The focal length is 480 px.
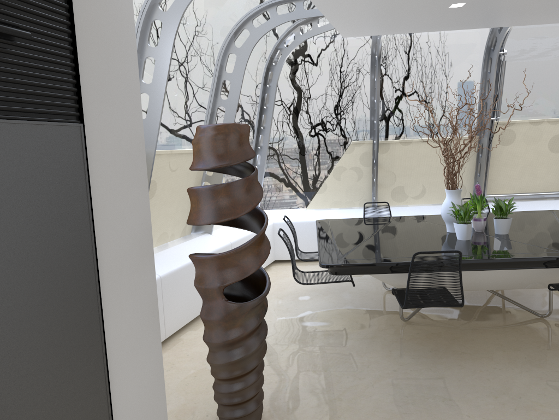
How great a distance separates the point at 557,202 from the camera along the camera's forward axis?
23.3ft

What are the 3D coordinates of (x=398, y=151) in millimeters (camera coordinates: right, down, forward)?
(1755, -867, 7155)

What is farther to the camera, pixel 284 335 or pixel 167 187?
pixel 167 187

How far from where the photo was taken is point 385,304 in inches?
201

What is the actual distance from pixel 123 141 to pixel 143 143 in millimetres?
157

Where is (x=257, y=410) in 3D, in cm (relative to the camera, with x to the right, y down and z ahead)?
(-14, 123, 296)

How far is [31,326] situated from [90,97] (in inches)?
35.6

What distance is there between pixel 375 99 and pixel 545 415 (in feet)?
15.6

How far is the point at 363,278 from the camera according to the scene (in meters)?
6.15

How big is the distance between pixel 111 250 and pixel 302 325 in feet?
9.41

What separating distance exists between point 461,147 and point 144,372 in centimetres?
607

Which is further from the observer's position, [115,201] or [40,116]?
[115,201]

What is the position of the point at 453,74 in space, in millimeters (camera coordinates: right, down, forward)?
(2433, -1892, 6752)

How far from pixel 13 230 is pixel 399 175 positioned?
250 inches

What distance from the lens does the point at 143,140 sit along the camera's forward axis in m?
2.31

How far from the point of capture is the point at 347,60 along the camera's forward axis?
22.0 ft

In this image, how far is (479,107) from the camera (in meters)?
6.90

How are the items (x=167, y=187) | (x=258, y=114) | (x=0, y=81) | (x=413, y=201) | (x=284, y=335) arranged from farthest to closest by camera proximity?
(x=413, y=201)
(x=258, y=114)
(x=167, y=187)
(x=284, y=335)
(x=0, y=81)

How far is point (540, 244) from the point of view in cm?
410

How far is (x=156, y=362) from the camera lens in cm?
239

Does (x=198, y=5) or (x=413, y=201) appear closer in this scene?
(x=198, y=5)

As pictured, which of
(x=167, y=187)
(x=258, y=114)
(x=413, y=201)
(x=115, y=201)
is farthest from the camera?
(x=413, y=201)

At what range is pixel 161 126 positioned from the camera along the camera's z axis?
183 inches
